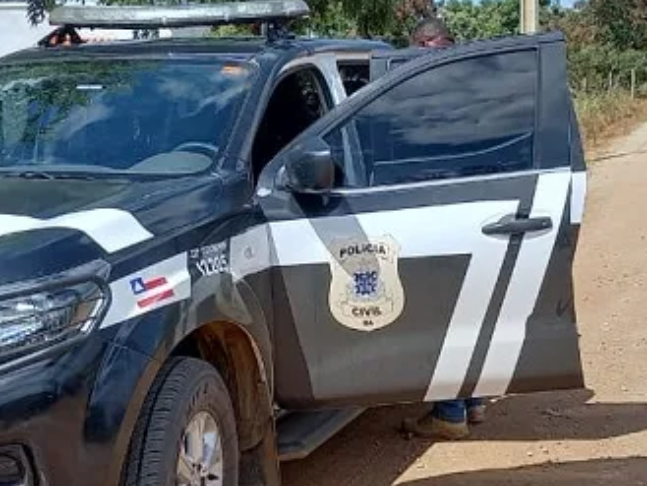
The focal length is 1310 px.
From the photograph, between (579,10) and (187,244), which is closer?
(187,244)

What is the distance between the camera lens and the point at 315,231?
490 cm

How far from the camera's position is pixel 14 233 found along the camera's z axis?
3.85 meters

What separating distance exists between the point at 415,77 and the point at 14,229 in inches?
78.3

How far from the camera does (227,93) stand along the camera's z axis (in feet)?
16.8

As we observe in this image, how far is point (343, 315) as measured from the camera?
494 cm

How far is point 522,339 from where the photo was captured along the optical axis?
5.02 metres

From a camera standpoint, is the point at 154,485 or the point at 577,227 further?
the point at 577,227

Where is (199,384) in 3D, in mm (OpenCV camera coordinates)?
(-400, 457, 4210)

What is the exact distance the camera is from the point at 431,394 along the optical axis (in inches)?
198

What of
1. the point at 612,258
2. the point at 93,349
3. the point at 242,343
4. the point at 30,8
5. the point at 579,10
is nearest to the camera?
the point at 93,349

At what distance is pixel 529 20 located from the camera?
21.9 m

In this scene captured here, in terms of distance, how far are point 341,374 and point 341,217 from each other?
600mm

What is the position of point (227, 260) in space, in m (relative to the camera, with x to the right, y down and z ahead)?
(-0.34, 0.06, 4.54)

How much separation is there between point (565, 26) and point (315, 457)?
5232 cm

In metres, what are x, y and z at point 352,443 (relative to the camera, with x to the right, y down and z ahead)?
(0.14, 0.96, 6.29)

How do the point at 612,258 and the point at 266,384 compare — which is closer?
the point at 266,384

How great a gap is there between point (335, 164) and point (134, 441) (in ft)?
4.74

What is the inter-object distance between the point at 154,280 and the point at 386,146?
1573 millimetres

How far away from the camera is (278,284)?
489 centimetres

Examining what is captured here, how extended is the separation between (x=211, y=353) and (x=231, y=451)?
1.16ft

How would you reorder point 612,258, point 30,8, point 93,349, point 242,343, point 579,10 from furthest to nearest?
point 579,10, point 612,258, point 30,8, point 242,343, point 93,349

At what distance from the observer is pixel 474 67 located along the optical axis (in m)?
5.35
